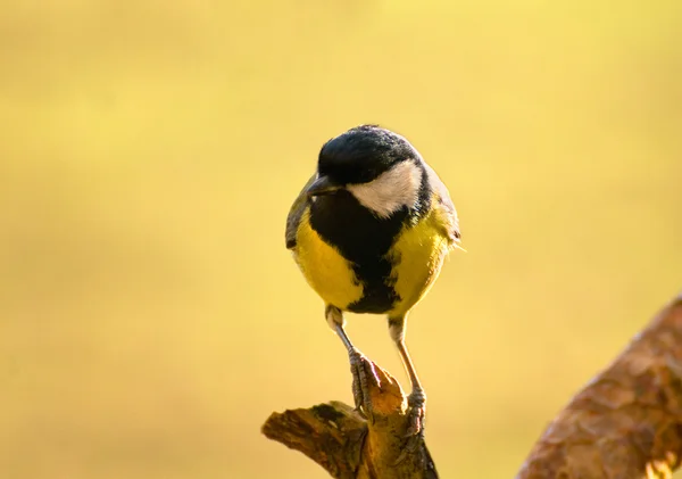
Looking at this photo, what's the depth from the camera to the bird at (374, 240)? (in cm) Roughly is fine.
~30 cm
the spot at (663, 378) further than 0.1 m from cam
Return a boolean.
true
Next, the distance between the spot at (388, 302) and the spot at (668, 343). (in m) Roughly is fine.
~0.16 m
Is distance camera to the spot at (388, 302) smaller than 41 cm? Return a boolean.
true
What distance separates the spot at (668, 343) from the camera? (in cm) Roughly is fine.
~16 cm
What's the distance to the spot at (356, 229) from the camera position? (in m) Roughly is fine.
~0.30 m
